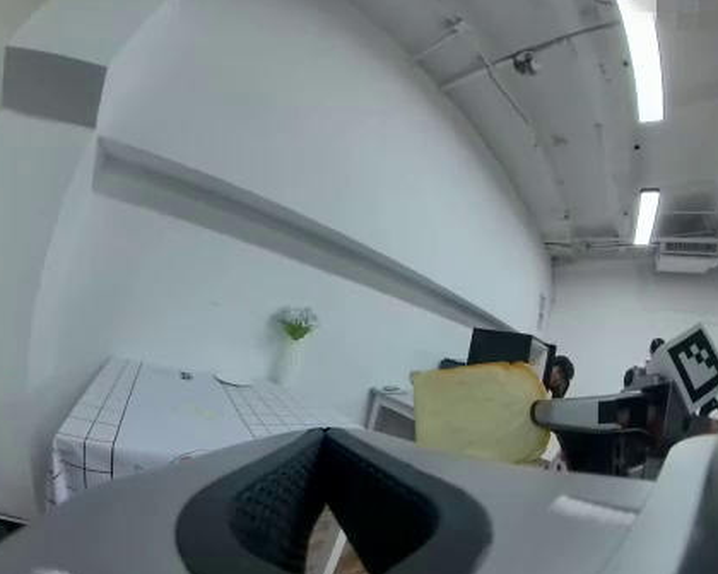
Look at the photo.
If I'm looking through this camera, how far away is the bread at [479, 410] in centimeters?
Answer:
23.2
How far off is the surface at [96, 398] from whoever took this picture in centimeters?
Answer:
38.1
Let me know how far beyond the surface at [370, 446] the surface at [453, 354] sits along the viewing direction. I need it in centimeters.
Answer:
205.3
